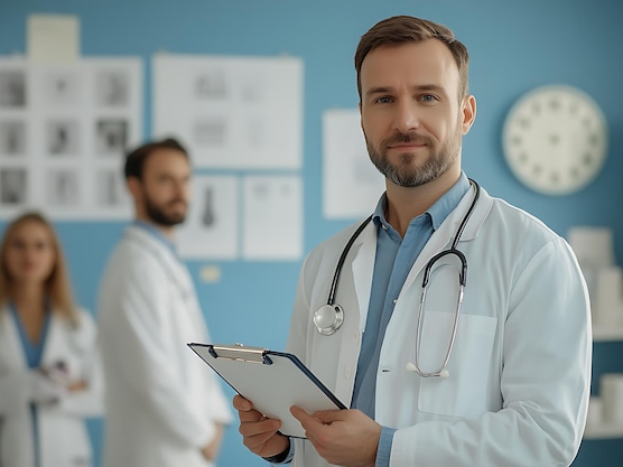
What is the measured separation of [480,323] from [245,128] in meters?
2.81

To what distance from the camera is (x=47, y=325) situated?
3.77 metres

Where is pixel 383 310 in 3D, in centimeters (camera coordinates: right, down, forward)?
(13, 13, 159)

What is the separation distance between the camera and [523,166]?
429cm

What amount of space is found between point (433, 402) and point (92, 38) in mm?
3022

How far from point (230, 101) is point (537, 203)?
151 cm

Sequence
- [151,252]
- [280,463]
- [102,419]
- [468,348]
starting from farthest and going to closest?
[102,419] > [151,252] > [280,463] > [468,348]

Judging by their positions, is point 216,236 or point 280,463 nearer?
point 280,463

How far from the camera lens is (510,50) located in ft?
14.1

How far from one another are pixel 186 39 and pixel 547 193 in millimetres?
1809

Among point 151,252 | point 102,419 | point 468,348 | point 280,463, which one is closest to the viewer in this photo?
point 468,348

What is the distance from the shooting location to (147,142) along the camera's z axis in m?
4.03

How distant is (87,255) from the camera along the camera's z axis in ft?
13.2

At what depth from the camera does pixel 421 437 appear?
1.42 meters

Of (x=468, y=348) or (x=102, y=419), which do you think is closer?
(x=468, y=348)

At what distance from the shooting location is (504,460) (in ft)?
4.59

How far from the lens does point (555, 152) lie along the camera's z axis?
4.34m

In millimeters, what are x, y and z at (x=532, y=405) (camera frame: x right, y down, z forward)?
(335, 262, 1395)

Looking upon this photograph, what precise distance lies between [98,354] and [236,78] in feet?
4.47

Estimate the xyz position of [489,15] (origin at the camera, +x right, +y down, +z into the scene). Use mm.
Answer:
(827, -1018, 4285)

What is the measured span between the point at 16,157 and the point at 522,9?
2.41 m

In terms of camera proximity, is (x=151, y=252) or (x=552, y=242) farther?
(x=151, y=252)

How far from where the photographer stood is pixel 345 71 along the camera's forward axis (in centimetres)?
416
